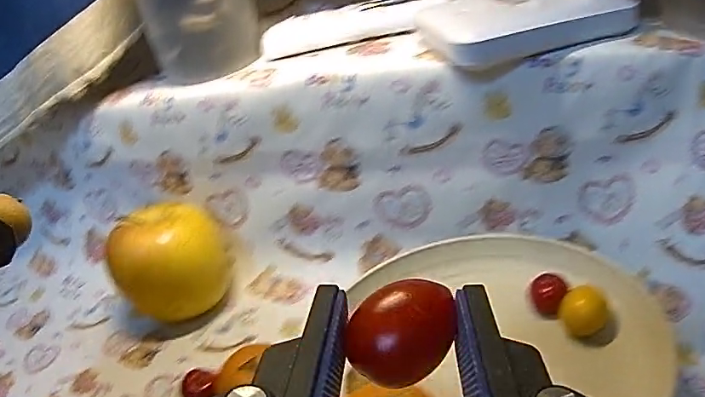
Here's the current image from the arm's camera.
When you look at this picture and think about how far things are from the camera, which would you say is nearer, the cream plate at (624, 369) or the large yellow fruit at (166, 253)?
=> cream plate
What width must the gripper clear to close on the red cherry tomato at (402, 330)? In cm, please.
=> 2.8
